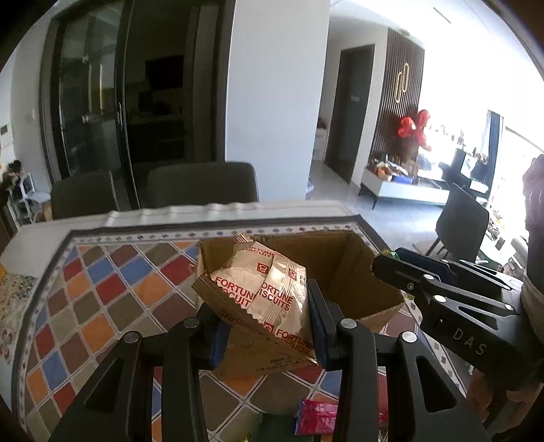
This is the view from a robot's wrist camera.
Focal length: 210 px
1. Length of the straight line joining the spot at column 408, row 141 and the biscuit packet at column 262, row 292, in metres?
2.88 meters
2. How far is the spot at column 359, row 109 from me, looking through this camera, in metres?
2.44 meters
3. Give me the direct distance from the spot at column 161, row 159 to the spot at column 439, row 177. (in metres)
4.50 meters
4. What's the extra depth of the spot at column 408, row 141 beyond the spot at column 241, row 88, in metres?
1.02 meters
5. What's the camera depth reading for the biscuit packet at column 262, row 292, in metres?
0.09 meters
6. what's the gap in depth from the spot at column 387, row 209 to the spot at column 323, row 176
(in metres)
0.64 meters
7. Tell me the distance between the camera and the spot at column 439, row 177. (in metres)
2.49 meters
